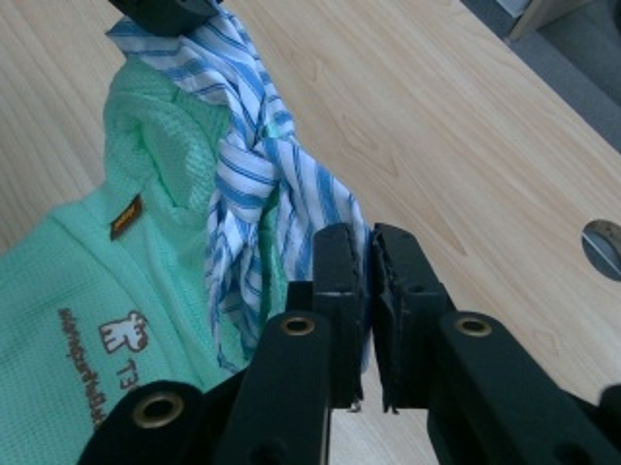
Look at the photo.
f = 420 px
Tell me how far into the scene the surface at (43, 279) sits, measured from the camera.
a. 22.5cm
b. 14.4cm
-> a
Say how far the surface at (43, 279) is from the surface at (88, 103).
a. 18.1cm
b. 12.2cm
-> b
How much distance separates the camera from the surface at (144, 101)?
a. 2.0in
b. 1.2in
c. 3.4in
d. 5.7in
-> d
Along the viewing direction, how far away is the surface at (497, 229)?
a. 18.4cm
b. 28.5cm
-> b
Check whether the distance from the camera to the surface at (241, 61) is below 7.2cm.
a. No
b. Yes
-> a
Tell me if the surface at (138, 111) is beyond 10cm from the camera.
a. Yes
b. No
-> a
